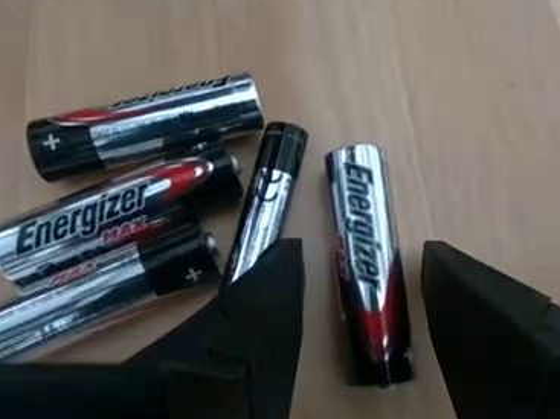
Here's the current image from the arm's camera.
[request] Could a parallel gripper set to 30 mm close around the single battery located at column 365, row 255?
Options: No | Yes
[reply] Yes
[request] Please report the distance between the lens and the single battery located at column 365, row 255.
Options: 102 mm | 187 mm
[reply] 102 mm
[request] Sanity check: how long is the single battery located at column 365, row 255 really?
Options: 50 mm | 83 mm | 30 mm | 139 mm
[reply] 50 mm
